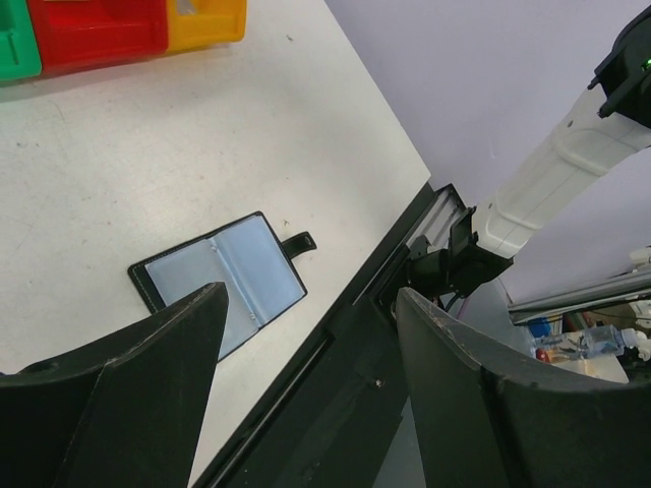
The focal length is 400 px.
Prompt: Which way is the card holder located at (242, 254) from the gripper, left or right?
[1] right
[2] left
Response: [2] left

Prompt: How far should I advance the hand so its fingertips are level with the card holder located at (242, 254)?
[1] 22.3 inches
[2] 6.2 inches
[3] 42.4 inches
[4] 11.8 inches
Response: [2] 6.2 inches

